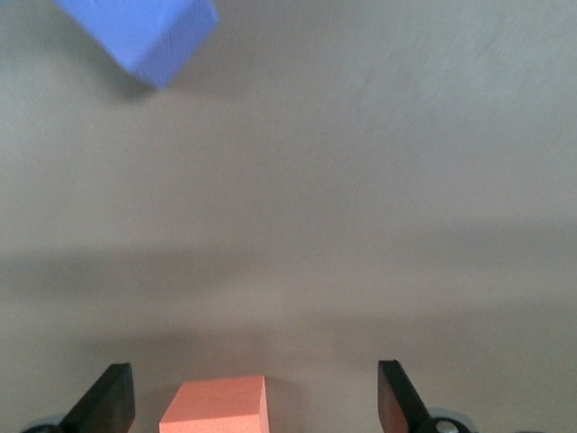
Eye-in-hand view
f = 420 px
In this picture, how far from the camera is the indigo block at pixel (131,9)? approx. 19.3 cm
If you measured from the camera, would the orange block at pixel (216,424) or the spot at (560,138) be closer? the orange block at pixel (216,424)
i need the depth for the spot at (215,325) approx. 29.0 cm
